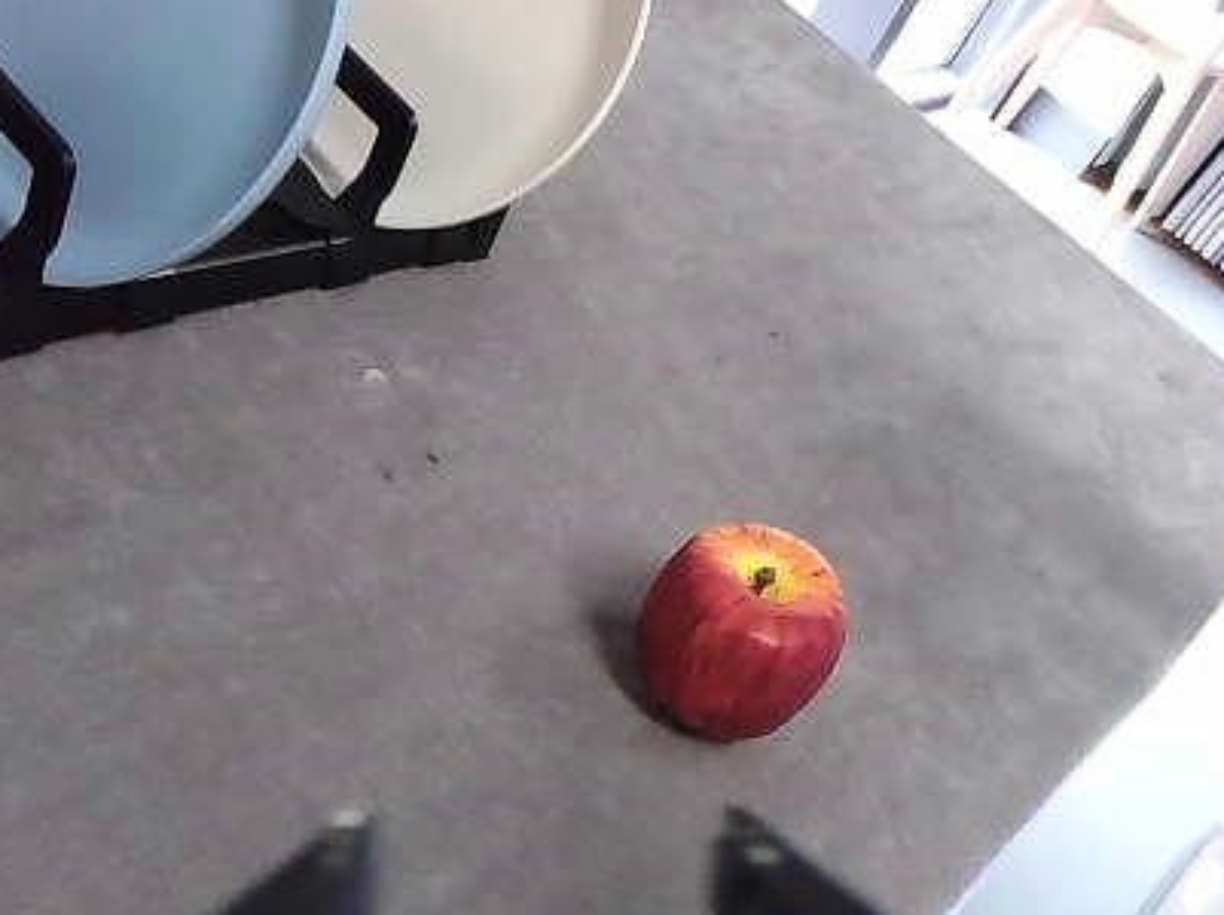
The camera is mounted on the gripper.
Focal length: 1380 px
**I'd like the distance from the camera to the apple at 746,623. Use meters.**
0.459

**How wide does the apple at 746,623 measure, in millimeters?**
67

